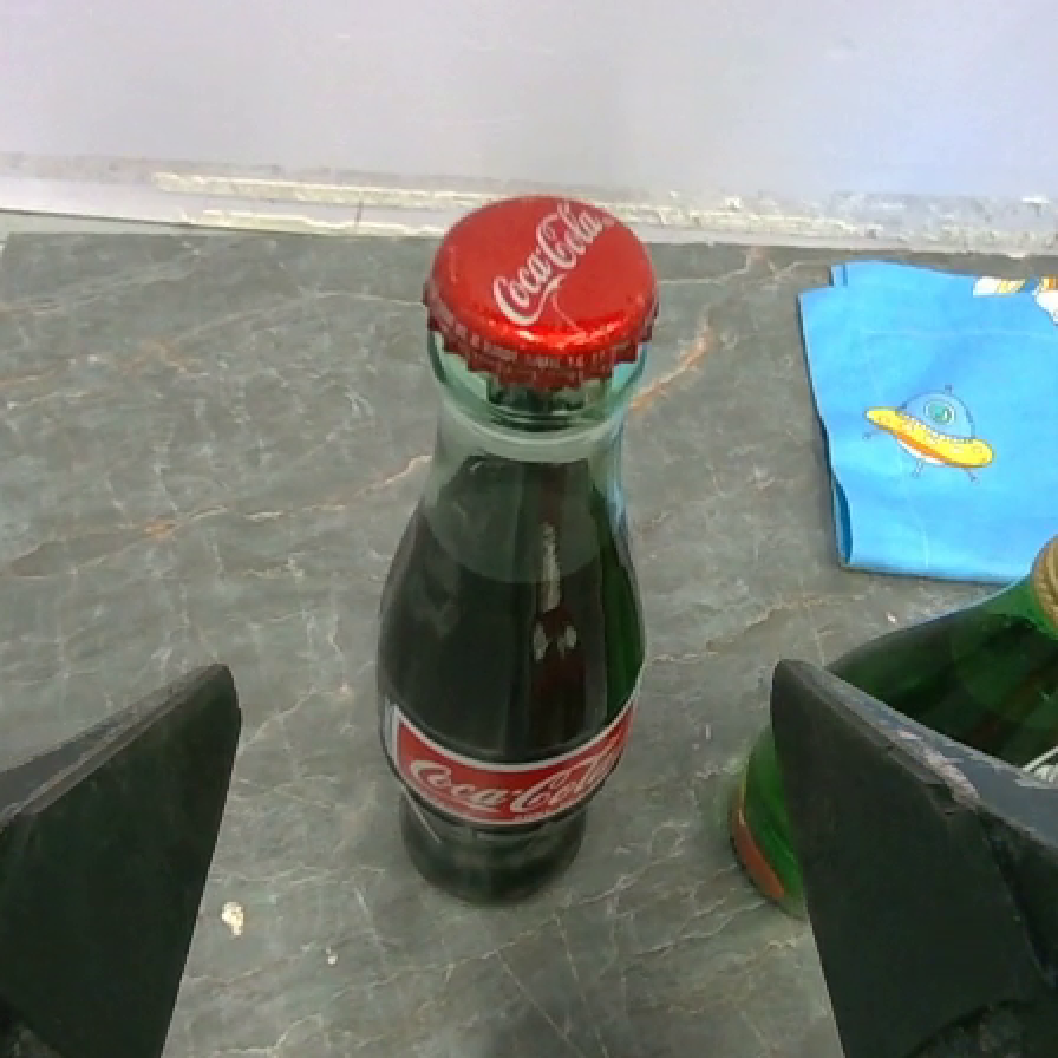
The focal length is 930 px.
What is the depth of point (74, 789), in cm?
9.5
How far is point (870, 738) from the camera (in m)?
0.109
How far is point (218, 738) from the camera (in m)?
0.140
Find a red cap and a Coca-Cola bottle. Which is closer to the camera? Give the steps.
Red cap: at (539, 294), depth: about 10.4 cm
Coca-Cola bottle: at (508, 603), depth: about 14.6 cm
Compare the depths: 10.4 < 14.6
Closer: red cap
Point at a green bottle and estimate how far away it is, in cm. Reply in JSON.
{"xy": [1011, 671], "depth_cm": 18.8}
